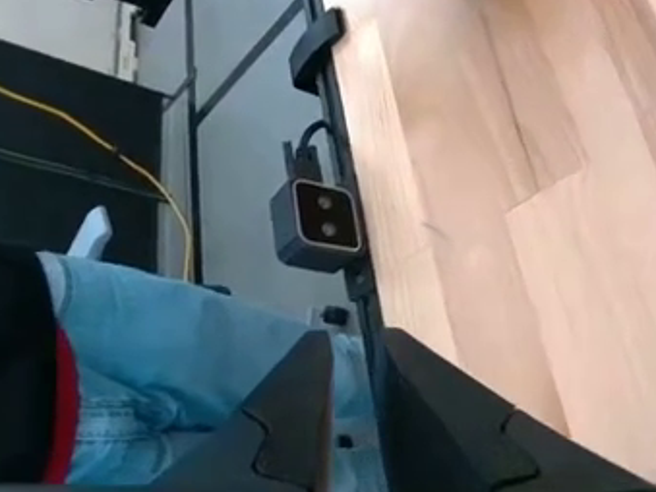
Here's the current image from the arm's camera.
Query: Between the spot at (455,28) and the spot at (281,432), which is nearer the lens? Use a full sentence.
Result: Looking at the spot at (281,432) and the spot at (455,28), what sits nearer the lens is the spot at (281,432).
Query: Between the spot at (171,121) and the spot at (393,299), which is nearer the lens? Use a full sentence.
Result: Looking at the spot at (393,299) and the spot at (171,121), what sits nearer the lens is the spot at (393,299).
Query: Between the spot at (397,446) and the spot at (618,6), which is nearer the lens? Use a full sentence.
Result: Looking at the spot at (618,6) and the spot at (397,446), what sits nearer the lens is the spot at (397,446).
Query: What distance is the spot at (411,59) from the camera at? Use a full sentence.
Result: The distance between the camera and the spot at (411,59) comes out to 0.382 meters.
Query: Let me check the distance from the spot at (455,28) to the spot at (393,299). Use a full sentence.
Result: A string stretched from the spot at (455,28) to the spot at (393,299) would measure 0.157 meters.
